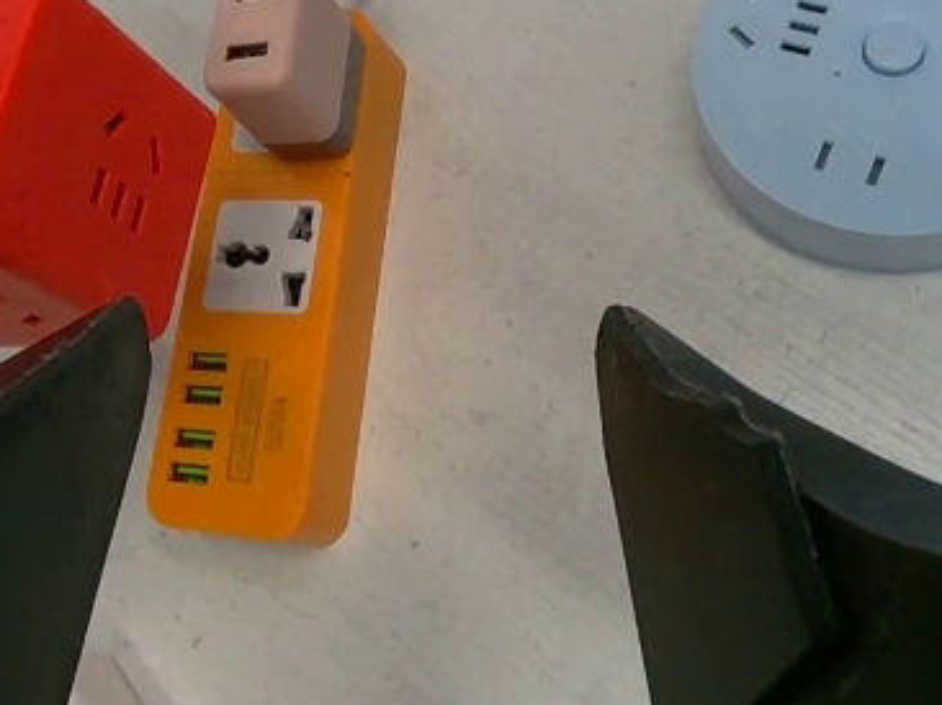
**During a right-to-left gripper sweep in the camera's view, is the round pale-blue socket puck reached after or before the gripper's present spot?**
Before.

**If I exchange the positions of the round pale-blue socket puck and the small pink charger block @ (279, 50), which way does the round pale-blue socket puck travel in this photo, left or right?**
Left.

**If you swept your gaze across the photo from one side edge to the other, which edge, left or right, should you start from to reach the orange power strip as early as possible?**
Left.

